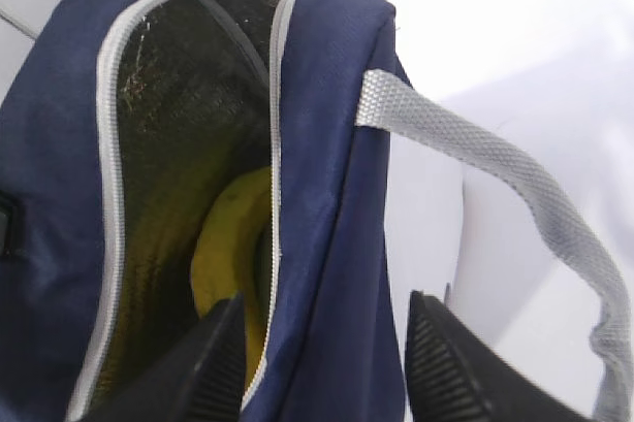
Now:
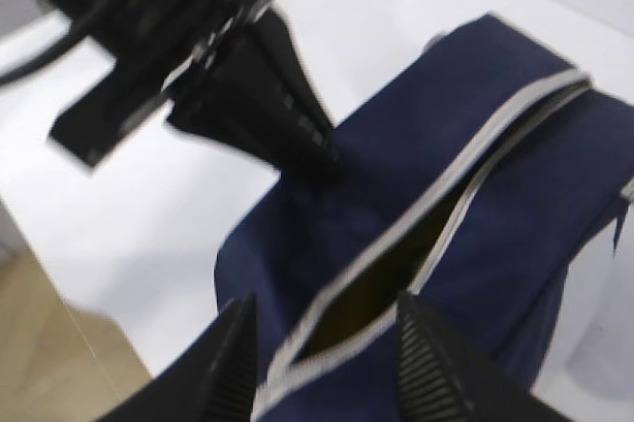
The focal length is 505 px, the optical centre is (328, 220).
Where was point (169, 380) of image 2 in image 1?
on the gripper
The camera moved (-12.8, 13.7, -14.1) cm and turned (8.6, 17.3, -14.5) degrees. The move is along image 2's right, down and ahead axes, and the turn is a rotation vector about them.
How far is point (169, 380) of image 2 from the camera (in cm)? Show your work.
Match in image 1: it moves with the camera, so can't triangulate
Estimated depth ≈ 8.1 cm
